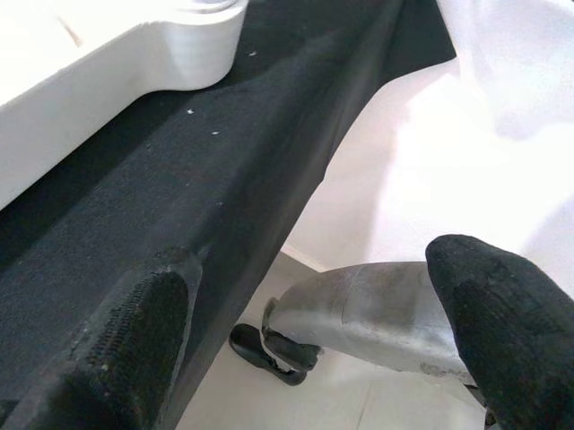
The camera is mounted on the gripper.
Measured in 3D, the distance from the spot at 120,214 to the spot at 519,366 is 5.2 inches.
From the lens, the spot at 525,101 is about 16.0 inches away.
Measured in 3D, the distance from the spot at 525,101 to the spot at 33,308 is 18.6 inches.
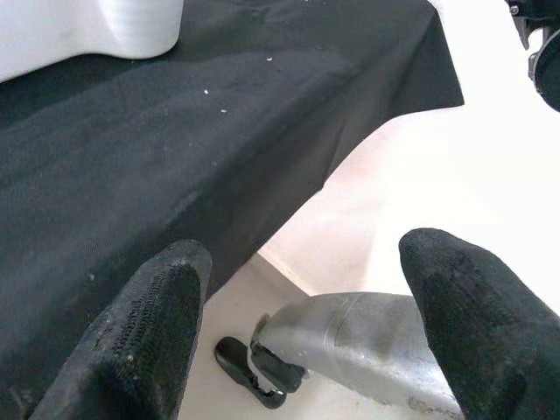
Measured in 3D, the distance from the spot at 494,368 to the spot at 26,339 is 4.8 inches.
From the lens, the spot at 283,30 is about 9.2 inches away.
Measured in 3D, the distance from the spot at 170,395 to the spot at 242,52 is 7.6 inches.
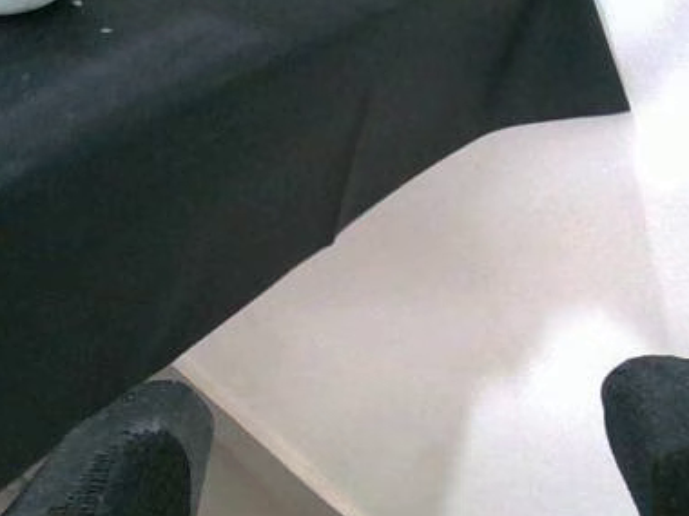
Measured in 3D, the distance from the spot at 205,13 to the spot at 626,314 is 16.8 inches.
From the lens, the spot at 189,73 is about 6.3 inches away.
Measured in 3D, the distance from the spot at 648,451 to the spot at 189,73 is 4.6 inches.
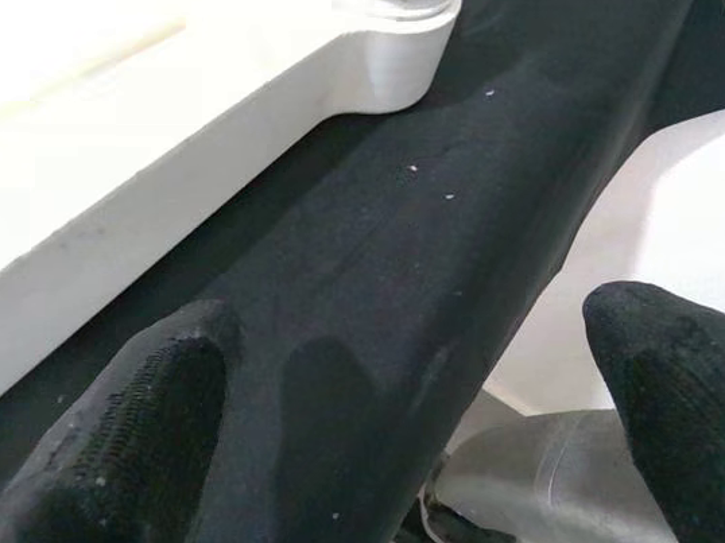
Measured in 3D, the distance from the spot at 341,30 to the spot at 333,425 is 4.6 inches.
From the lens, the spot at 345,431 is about 5.7 inches away.
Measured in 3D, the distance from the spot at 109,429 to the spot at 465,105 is 7.3 inches.
